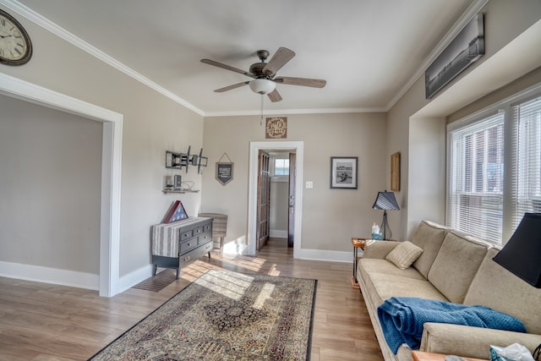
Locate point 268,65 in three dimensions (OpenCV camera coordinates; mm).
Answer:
(-19, -1023, 2262)

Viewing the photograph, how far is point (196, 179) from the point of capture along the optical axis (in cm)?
469

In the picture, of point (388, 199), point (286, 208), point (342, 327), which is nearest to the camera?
point (342, 327)

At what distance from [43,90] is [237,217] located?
3252 millimetres

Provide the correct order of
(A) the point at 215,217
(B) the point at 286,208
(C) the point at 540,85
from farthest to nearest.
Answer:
(B) the point at 286,208 → (A) the point at 215,217 → (C) the point at 540,85

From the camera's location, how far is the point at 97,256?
3.03m

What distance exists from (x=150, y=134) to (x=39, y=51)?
140cm

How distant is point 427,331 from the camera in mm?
1250

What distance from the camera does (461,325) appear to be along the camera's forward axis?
1.27 meters

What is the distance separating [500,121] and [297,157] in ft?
9.18

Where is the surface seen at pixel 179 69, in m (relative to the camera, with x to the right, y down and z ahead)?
(-1.07, -1.30, 2.99)

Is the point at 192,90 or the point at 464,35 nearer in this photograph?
the point at 464,35

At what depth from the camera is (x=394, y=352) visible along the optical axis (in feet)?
4.84

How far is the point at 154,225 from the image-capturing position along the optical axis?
11.5 ft

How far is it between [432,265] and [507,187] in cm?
89

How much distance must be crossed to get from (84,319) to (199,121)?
3.42 m

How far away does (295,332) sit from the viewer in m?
2.23

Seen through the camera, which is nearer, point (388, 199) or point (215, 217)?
point (388, 199)

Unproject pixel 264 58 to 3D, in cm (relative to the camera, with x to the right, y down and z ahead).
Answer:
(-6, -122, 255)

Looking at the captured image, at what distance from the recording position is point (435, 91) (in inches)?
95.0

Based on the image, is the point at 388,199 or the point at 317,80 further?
the point at 388,199

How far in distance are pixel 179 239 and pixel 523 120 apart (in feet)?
12.0

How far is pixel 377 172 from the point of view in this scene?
14.1ft
